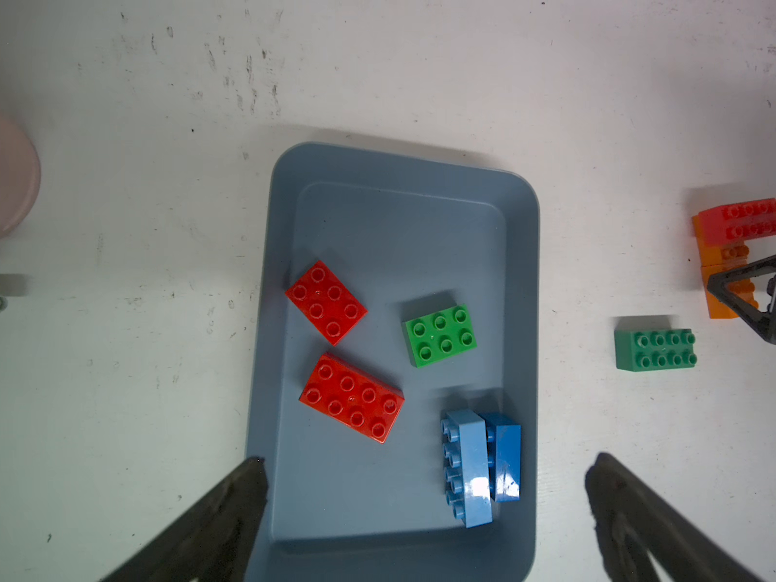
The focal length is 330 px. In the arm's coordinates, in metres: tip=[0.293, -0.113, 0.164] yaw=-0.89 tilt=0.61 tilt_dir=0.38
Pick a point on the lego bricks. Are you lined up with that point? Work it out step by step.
Lego bricks: pixel (352, 397)
Spot straight below the gripper: (390, 386)
Offset right in the picture ≈ -0.026 m
Offset up in the picture ≈ -0.005 m
Picture right, in the arm's axes = (cos(yaw), sin(yaw)) = (cos(-0.89), sin(-0.89)) = (0.629, -0.777)
Picture up, in the arm's axes = (-sin(yaw), cos(yaw)) = (0.777, 0.629)
Move = offset right × picture right + offset up × picture up = -0.026 × (0.629, -0.777) + (-0.005) × (0.777, 0.629) = (-0.020, 0.017) m
Target = tip + move = (0.293, -0.113) + (-0.020, 0.017) = (0.273, -0.096) m
Distance to move = √((-0.020)² + 0.017²) = 0.026 m
Lined up (within 0.02 m)? 0.026 ≥ 0.02, so no
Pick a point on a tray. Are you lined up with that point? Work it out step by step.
Tray: pixel (397, 211)
Spot straight below the gripper: (390, 386)
Offset right in the picture ≈ 0.006 m
Offset up in the picture ≈ 0.124 m
Picture right, in the arm's axes = (cos(yaw), sin(yaw)) = (cos(-0.89), sin(-0.89)) = (0.629, -0.777)
Picture up, in the arm's axes = (-sin(yaw), cos(yaw)) = (0.777, 0.629)
Move = offset right × picture right + offset up × picture up = 0.006 × (0.629, -0.777) + 0.124 × (0.777, 0.629) = (0.100, 0.073) m
Target = tip + move = (0.293, -0.113) + (0.100, 0.073) = (0.393, -0.040) m
Distance to move = √(0.100² + 0.073²) = 0.124 m
Lined up (within 0.02 m)? 0.124 ≥ 0.02, so no
